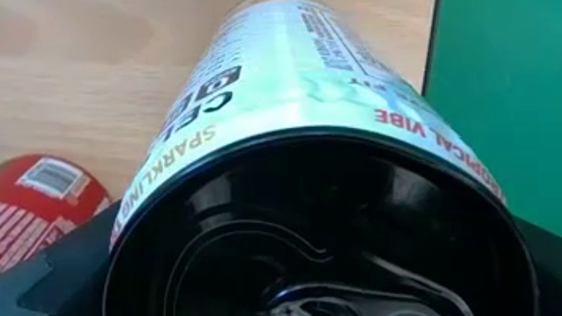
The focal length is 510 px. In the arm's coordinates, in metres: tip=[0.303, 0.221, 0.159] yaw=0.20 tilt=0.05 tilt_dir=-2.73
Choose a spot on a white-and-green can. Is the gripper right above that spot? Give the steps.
White-and-green can: pixel (316, 144)
Where the gripper would land: (308, 215)
Gap right in the image ≈ -0.002 m
Gap up in the image ≈ 0.034 m
Image right, in the arm's axes = (cos(yaw), sin(yaw)) = (cos(0.20), sin(0.20)) = (0.980, 0.199)
Image up, in the arm's axes = (-sin(yaw), cos(yaw)) = (-0.199, 0.980)
Move = gap right × image right + gap up × image up = -0.002 × (0.980, 0.199) + 0.034 × (-0.199, 0.980) = (-0.009, 0.033) m
Goal = tip + move = (0.303, 0.221) + (-0.009, 0.033) = (0.294, 0.254) m
Length of the move = √((-0.009)² + 0.033²) = 0.034 m
Lined up (within 0.02 m)? 0.034 ≥ 0.02, so no
